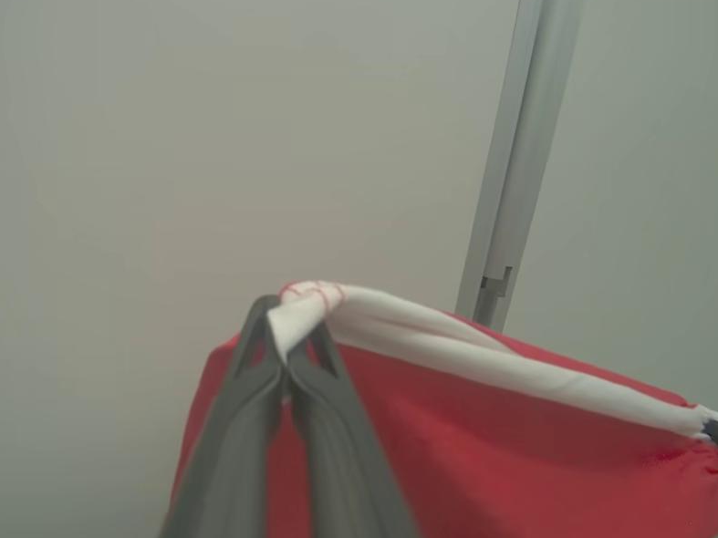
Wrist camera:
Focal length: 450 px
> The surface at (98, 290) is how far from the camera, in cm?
29.4cm
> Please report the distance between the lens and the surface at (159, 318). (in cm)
32.0cm
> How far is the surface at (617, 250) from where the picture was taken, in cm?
51.4cm
